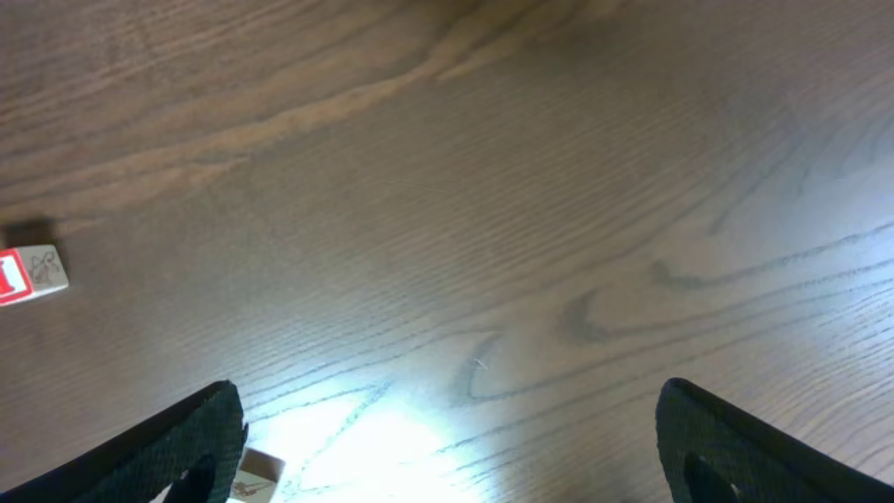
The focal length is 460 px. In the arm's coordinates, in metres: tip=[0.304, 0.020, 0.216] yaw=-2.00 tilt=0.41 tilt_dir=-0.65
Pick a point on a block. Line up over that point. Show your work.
Block: pixel (32, 271)
Going straight down, the gripper lands at: (413, 289)
Gap right in the picture ≈ -0.230 m
Gap up in the picture ≈ 0.013 m
Picture right, in the arm's axes = (cos(yaw), sin(yaw)) = (cos(-2.00), sin(-2.00)) = (-0.416, -0.909)
Picture up, in the arm's axes = (-sin(yaw), cos(yaw)) = (0.909, -0.416)
Move = gap right * picture right + gap up * picture up = -0.230 * (-0.416, -0.909) + 0.013 * (0.909, -0.416) = (0.107, 0.204) m
Target = tip + move = (0.304, 0.020) + (0.107, 0.204) = (0.411, 0.224) m
Distance to move = sqrt(0.107^2 + 0.204^2) = 0.230 m
Already lined up (within 0.02 m)? 0.230 >= 0.02, so no
